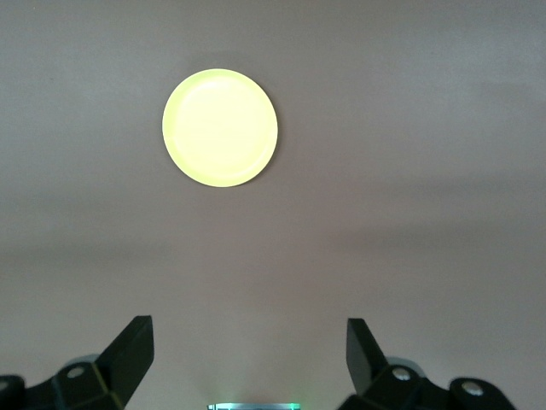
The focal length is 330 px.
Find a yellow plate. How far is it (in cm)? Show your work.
Pixel: (218, 115)
Edges: (219, 69), (219, 186)
Apparent span = 186 - 69 = 117 px
Real span ~ 18.6 cm
Depth = focal length * real span / apparent span = 330 * 18.6 / 117 = 52.5 cm
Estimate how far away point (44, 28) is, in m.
0.509
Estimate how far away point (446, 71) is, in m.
0.516
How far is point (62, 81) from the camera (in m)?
0.528
